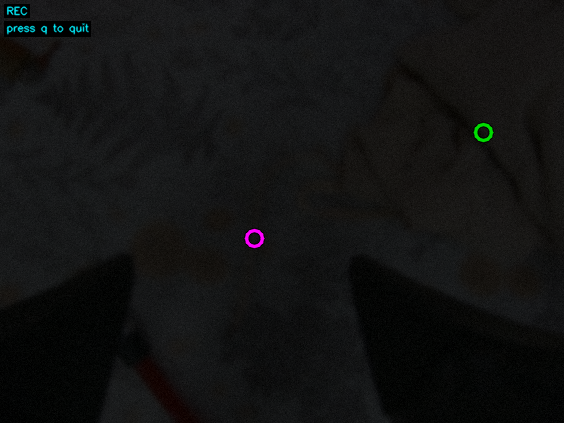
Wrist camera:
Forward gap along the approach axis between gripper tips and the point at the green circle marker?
Roughly 0.138 meters ahead of the tips.
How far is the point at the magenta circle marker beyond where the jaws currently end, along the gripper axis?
0.103 meters ahead.
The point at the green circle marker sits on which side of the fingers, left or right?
Confirmed: right.
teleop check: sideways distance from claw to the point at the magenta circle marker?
Approximately 0.010 meters right.
